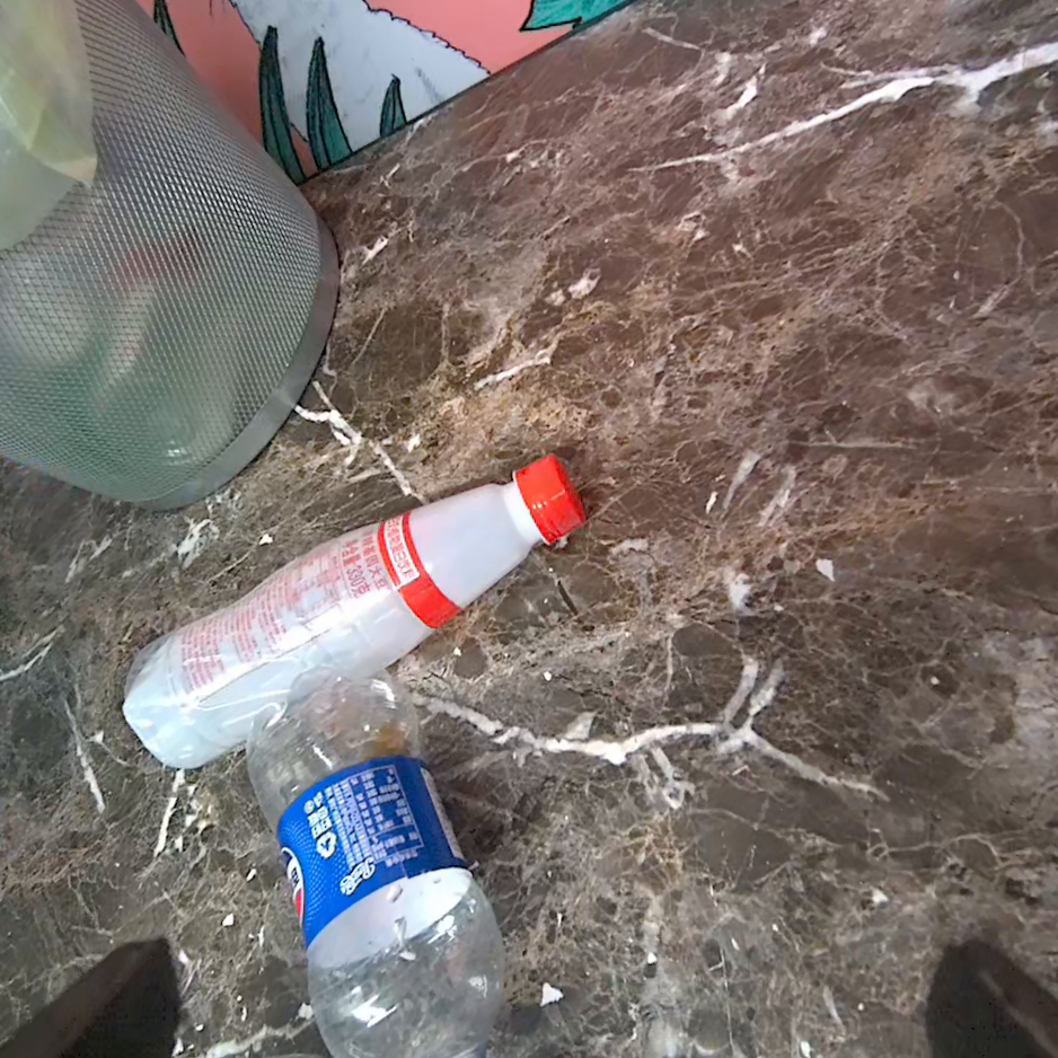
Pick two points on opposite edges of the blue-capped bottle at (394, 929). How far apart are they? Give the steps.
Real size ≈ 5.8 cm
Opposite edges: (308, 953), (490, 904)
Apparent size = √((490 - 308)² + (953 - 904)²) = 188 px
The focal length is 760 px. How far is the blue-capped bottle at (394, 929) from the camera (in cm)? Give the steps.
Distance = focal length × real size / apparent size = 760 × 5.8 / 188 = 23.4 cm
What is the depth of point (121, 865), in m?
0.378
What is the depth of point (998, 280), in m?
0.264
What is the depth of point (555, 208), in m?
0.388
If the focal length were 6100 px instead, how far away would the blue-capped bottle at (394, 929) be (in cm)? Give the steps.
Distance = focal length × real size / apparent size = 6100 × 5.8 / 188 = 188.2 cm
